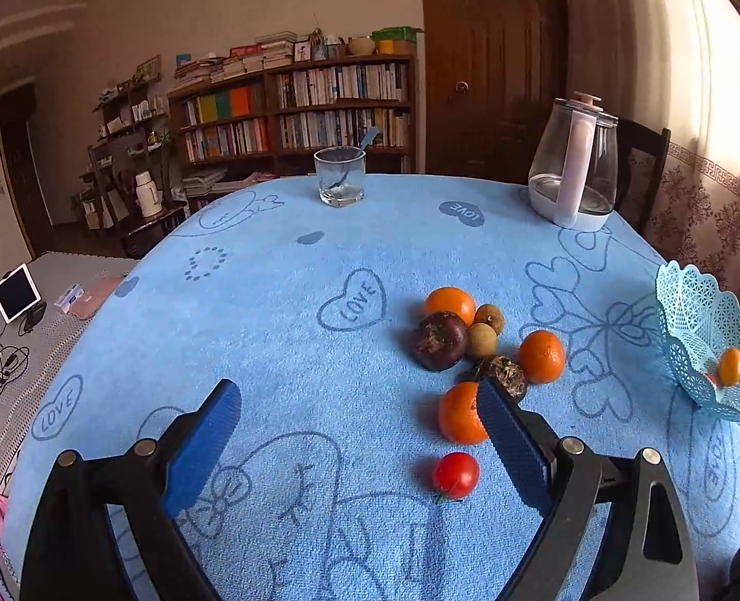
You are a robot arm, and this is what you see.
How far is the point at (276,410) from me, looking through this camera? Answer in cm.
About 20.0 cm
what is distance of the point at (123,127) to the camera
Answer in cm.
About 175.3 cm
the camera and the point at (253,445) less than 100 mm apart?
No
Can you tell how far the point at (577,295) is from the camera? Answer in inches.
About 11.0 in
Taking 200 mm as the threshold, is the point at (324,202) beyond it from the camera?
Yes
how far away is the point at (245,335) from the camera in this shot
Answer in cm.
About 25.2 cm
